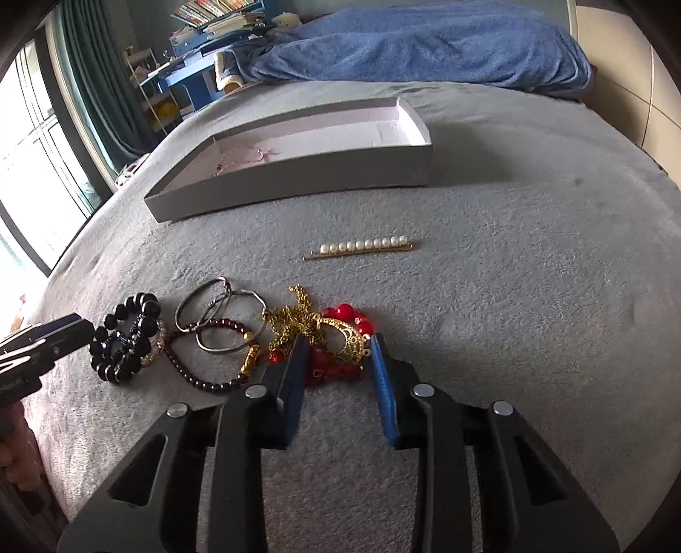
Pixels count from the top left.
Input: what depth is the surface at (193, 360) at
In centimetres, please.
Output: Approximately 13.5 centimetres
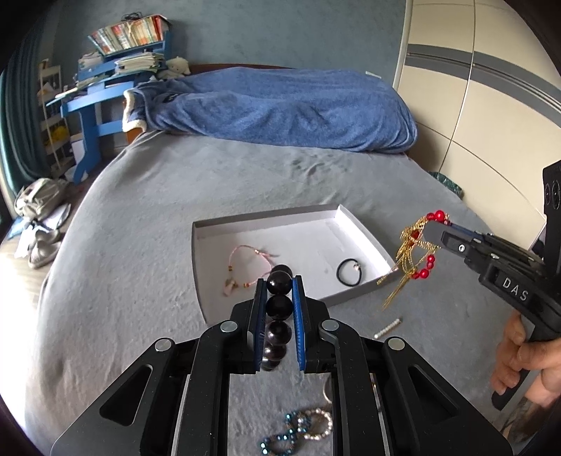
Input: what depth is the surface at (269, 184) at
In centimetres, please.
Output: Approximately 52.8 centimetres
